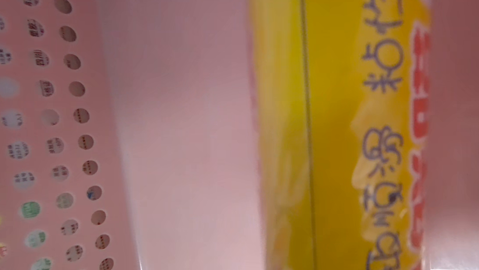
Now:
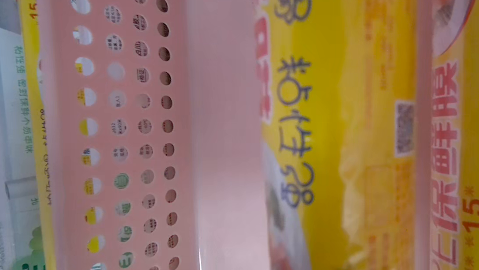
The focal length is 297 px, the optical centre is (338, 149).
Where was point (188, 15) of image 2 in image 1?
[101, 15]
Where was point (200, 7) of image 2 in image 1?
[113, 5]
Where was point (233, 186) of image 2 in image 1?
[170, 200]
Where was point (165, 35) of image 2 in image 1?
[73, 40]
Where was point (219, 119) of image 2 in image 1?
[148, 129]
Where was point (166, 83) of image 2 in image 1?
[81, 93]
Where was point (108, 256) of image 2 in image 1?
out of view
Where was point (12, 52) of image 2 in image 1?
out of view
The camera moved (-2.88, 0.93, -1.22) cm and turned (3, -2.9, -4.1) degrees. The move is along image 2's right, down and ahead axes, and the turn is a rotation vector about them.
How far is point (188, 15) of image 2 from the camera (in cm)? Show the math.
In image 1: (101, 15)
Lens distortion: small, but non-square pixels can throw off triangulation
Depth ≈ 21.6 cm
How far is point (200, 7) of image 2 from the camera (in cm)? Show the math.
In image 1: (113, 5)
Lens distortion: small, but non-square pixels can throw off triangulation
Depth ≈ 21.2 cm
